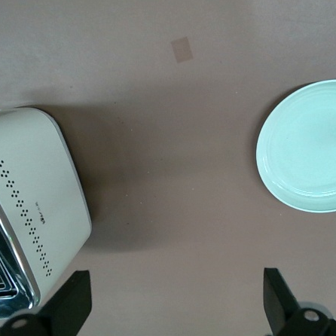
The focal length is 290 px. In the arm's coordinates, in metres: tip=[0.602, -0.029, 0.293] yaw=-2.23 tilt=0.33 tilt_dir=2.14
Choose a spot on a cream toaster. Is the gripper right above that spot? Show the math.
Cream toaster: pixel (15, 207)
Where the gripper would land: (212, 129)
Offset right in the image ≈ -0.221 m
Offset up in the image ≈ -0.052 m
Image right, in the arm's axes = (cos(yaw), sin(yaw)) = (cos(-2.23), sin(-2.23)) = (-0.612, -0.790)
Image up, in the arm's axes = (-sin(yaw), cos(yaw)) = (0.790, -0.612)
Move = offset right * image right + offset up * image up = -0.221 * (-0.612, -0.790) + (-0.052) * (0.790, -0.612) = (0.094, 0.206) m
Goal = tip + move = (0.602, -0.029) + (0.094, 0.206) = (0.696, 0.177) m
Distance to move = sqrt(0.094^2 + 0.206^2) = 0.226 m
Lined up (within 0.02 m)? 0.226 >= 0.02, so no
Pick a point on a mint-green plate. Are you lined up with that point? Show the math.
Mint-green plate: pixel (330, 145)
Where the gripper would land: (212, 129)
Offset right in the image ≈ 0.173 m
Offset up in the image ≈ -0.022 m
Image right, in the arm's axes = (cos(yaw), sin(yaw)) = (cos(-2.23), sin(-2.23)) = (-0.612, -0.790)
Image up, in the arm's axes = (-sin(yaw), cos(yaw)) = (0.790, -0.612)
Move = offset right * image right + offset up * image up = 0.173 * (-0.612, -0.790) + (-0.022) * (0.790, -0.612) = (-0.123, -0.123) m
Goal = tip + move = (0.602, -0.029) + (-0.123, -0.123) = (0.479, -0.152) m
Distance to move = sqrt((-0.123)^2 + (-0.123)^2) = 0.174 m
Lined up (within 0.02 m)? 0.174 >= 0.02, so no
